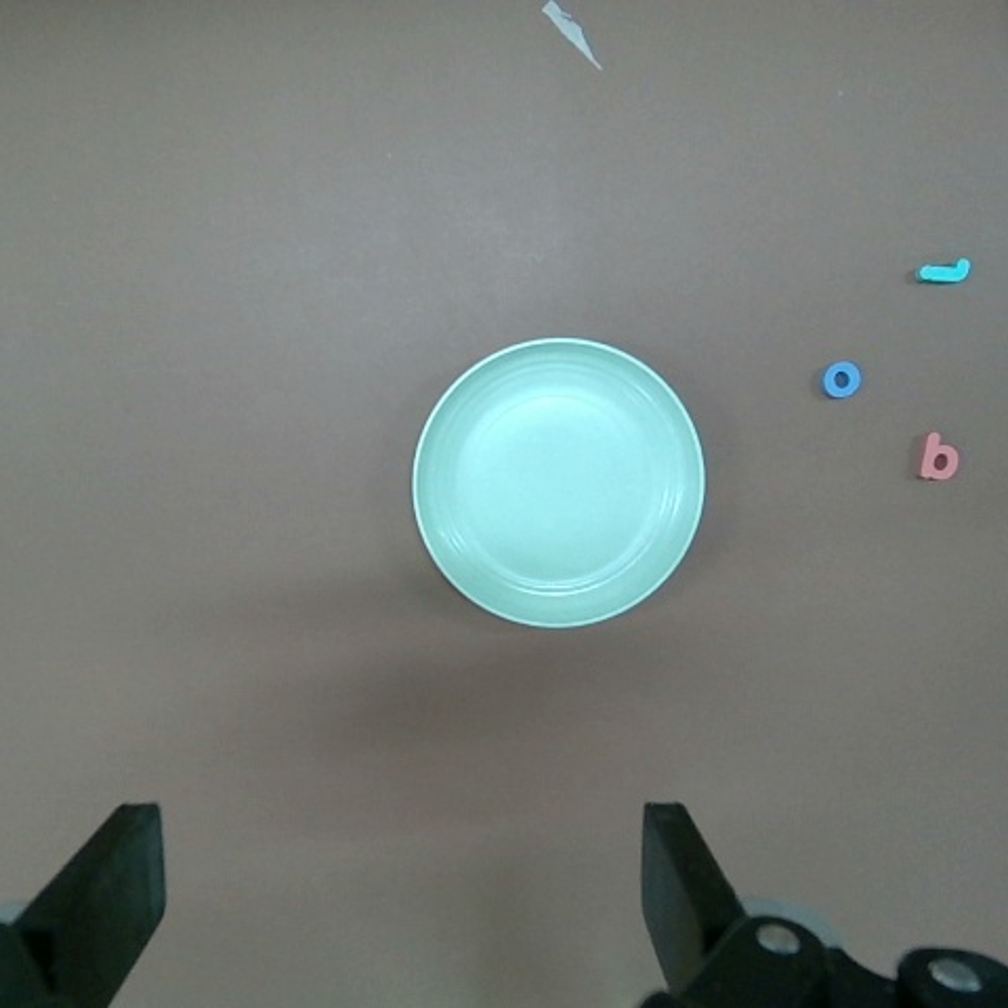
**Question:** From where this photo was taken, how far away is the green plate?
**Answer:** The distance between the lens and the green plate is 57.0 cm.

**Question:** Tell me if the green plate would slide into a 12 cm opening without touching the sides.
**Answer:** no

